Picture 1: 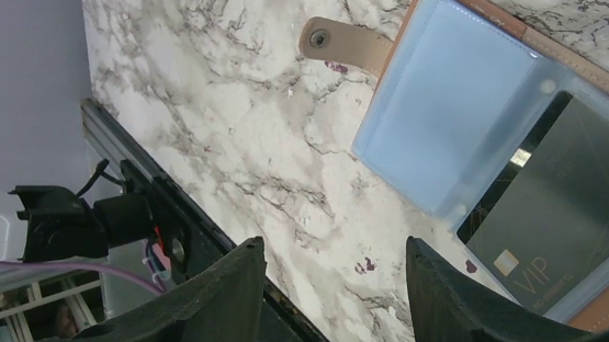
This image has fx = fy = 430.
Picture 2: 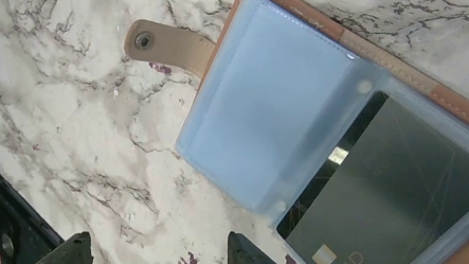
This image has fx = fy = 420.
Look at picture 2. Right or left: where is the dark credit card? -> right
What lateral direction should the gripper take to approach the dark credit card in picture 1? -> right
